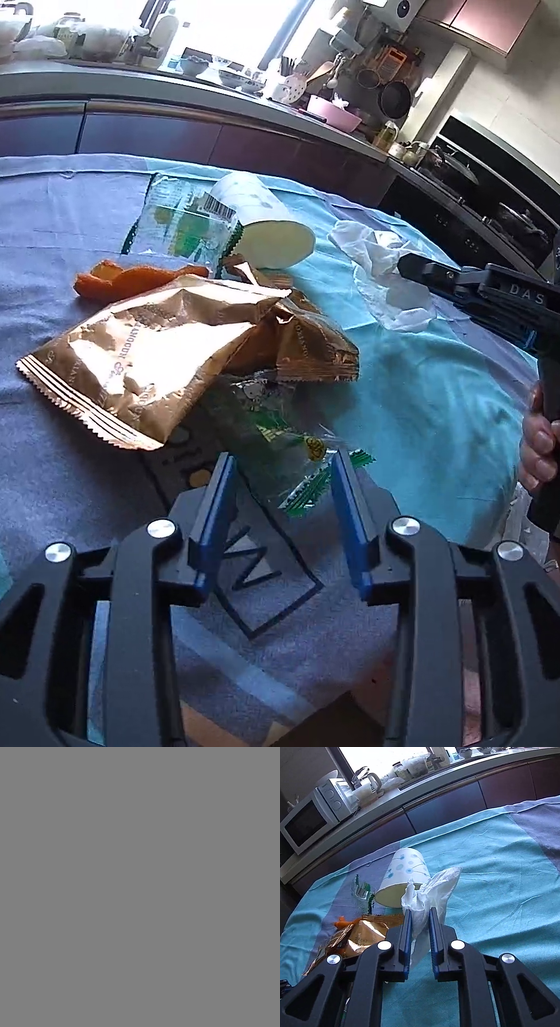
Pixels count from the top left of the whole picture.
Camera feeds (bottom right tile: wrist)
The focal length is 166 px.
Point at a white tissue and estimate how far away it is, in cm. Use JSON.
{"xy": [436, 883], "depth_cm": 14.0}
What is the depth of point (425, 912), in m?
0.119
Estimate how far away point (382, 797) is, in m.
0.862
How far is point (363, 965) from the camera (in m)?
0.062
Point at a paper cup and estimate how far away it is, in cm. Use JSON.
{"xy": [403, 876], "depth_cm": 21.4}
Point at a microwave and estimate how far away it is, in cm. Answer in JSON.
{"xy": [315, 819], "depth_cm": 74.0}
